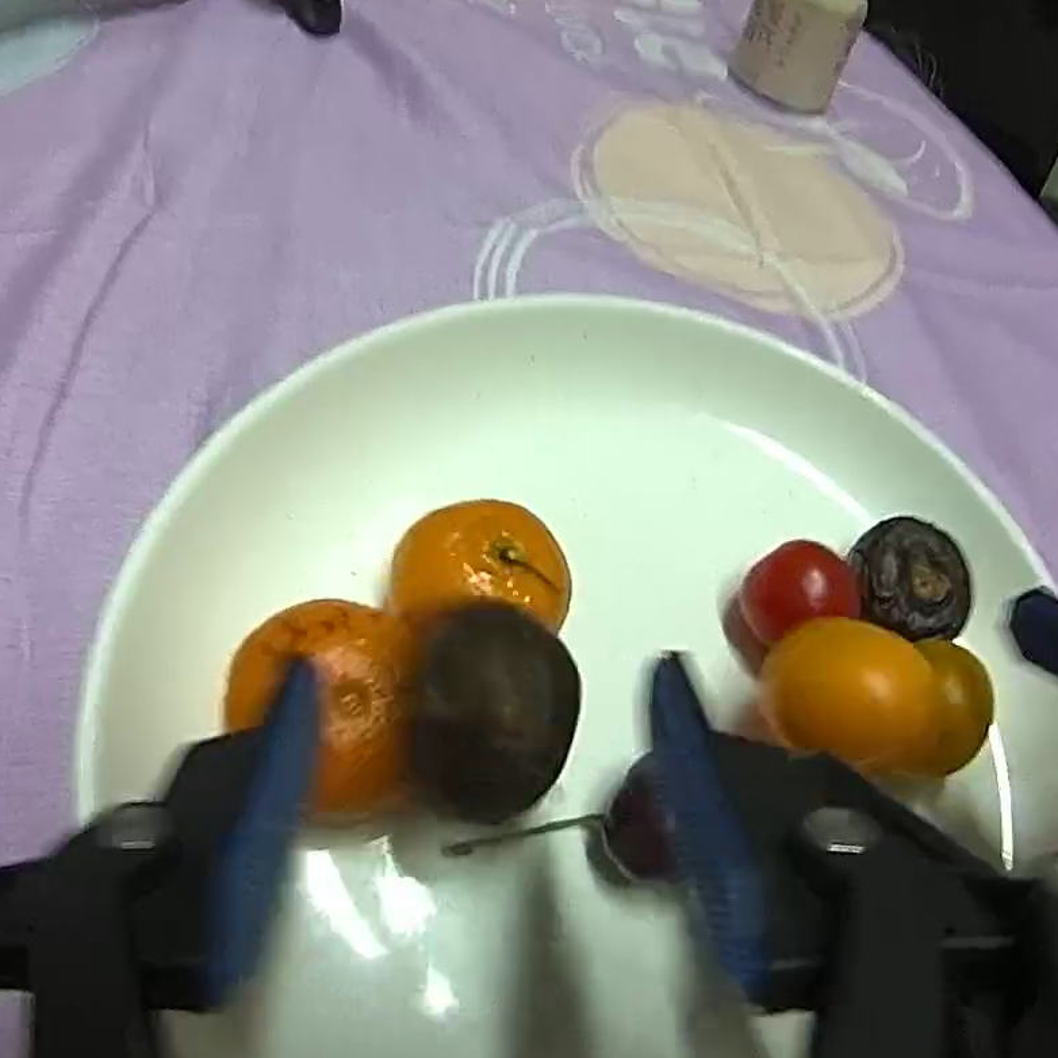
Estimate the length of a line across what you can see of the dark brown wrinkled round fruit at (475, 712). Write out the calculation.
True size ≈ 3.0 cm
Edge pixels: (399, 712), (579, 712)
Size in pixels = 579 − 399 = 180 px
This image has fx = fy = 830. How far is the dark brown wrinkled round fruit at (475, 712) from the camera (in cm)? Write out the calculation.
Distance from the camera = focal length × true size / size in pixels = 830 × 3.0 / 180 = 13.8 cm
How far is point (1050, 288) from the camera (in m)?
0.36
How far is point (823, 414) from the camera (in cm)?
24.0
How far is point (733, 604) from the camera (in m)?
0.22
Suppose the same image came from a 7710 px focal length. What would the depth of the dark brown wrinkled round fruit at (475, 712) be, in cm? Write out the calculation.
Distance from the camera = focal length × true size / size in pixels = 7710 × 3.0 / 180 = 128.5 cm
